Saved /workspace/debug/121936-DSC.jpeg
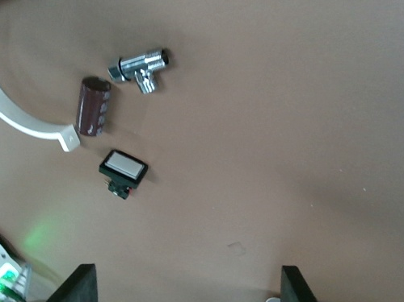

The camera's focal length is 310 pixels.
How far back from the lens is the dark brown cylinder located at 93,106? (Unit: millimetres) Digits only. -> 334
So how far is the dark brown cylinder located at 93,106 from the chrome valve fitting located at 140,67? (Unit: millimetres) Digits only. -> 73
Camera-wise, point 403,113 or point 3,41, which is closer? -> point 403,113
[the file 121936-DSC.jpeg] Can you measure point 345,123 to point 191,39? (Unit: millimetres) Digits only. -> 167
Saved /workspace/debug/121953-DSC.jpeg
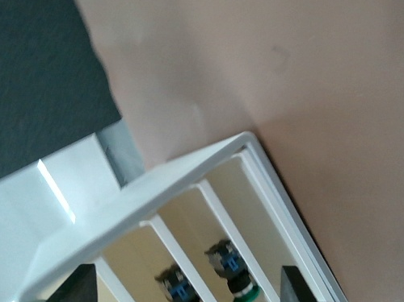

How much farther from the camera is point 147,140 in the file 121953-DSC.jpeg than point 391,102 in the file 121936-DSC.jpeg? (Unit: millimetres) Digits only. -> 427
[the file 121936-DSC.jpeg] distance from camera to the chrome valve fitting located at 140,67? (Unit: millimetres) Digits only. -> 302
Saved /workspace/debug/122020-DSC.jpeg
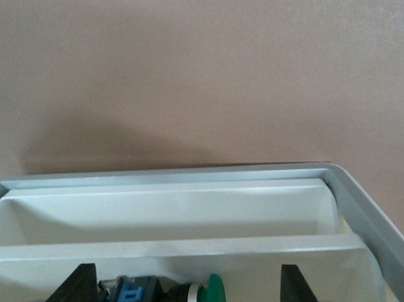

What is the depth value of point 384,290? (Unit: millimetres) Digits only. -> 160
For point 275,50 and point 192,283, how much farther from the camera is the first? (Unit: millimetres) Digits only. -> 34
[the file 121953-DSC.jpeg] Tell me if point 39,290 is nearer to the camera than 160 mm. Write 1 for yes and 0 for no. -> 0
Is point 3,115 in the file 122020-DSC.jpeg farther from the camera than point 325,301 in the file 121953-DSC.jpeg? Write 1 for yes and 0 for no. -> 0
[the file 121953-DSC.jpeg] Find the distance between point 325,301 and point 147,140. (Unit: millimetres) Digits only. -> 475
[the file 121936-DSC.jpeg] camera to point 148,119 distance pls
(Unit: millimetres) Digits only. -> 354
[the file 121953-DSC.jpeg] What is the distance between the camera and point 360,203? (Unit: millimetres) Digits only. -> 307
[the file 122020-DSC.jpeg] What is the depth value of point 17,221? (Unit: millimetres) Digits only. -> 247
